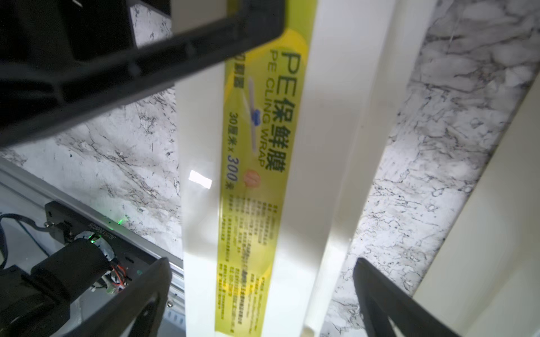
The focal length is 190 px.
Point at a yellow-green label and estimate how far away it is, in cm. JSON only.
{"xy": [265, 73], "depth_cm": 6.6}
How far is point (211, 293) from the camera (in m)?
0.10
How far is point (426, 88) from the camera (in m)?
0.14
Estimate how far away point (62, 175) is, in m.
0.26
